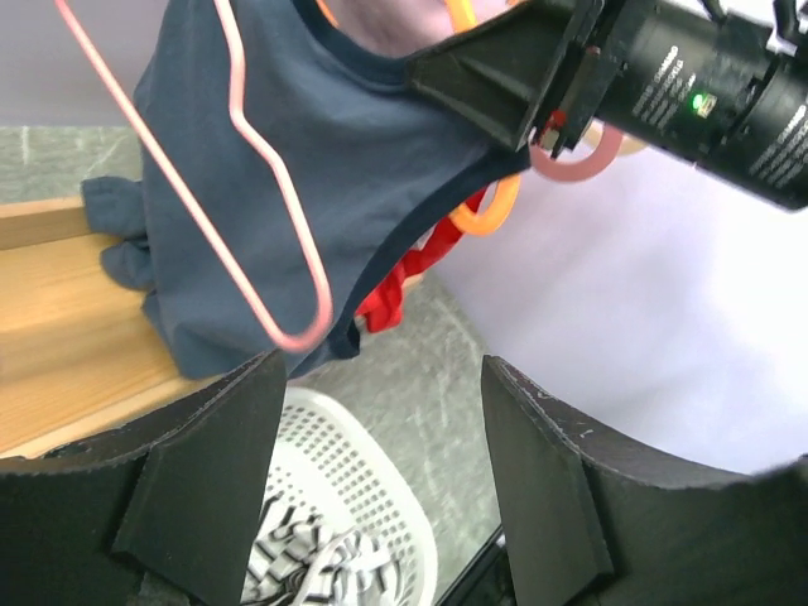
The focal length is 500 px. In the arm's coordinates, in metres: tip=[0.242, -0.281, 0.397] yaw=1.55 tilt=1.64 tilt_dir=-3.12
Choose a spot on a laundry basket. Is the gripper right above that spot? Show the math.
Laundry basket: at (332, 472)
Going straight down, the gripper lands: below the image
Gap right in the image: about 0.144 m
Gap up in the image: about 0.139 m
Image right, in the arm's axes = (cos(yaw), sin(yaw)) = (cos(1.55), sin(1.55)) = (0.021, 1.000)
Image up, in the arm's axes = (-sin(yaw), cos(yaw)) = (-1.000, 0.021)
Move = gap right * image right + gap up * image up = 0.144 * (0.021, 1.000) + 0.139 * (-1.000, 0.021) = (-0.136, 0.147) m
Goal = tip + move = (0.242, -0.281) + (-0.136, 0.147) = (0.106, -0.134) m
Length of the move = sqrt((-0.136)^2 + 0.147^2) = 0.200 m
Lined up (within 0.02 m)? 0.200 >= 0.02, so no
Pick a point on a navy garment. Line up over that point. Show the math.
Navy garment: at (380, 160)
Going straight down, the gripper lands: below the image
Gap right in the image: about 0.013 m
Gap up in the image: about 0.191 m
Image right, in the arm's axes = (cos(yaw), sin(yaw)) = (cos(1.55), sin(1.55)) = (0.021, 1.000)
Image up, in the arm's axes = (-sin(yaw), cos(yaw)) = (-1.000, 0.021)
Move = gap right * image right + gap up * image up = 0.013 * (0.021, 1.000) + 0.191 * (-1.000, 0.021) = (-0.191, 0.017) m
Goal = tip + move = (0.242, -0.281) + (-0.191, 0.017) = (0.051, -0.264) m
Length of the move = sqrt((-0.191)^2 + 0.017^2) = 0.192 m
Lined up already (within 0.02 m)? 0.192 >= 0.02, so no
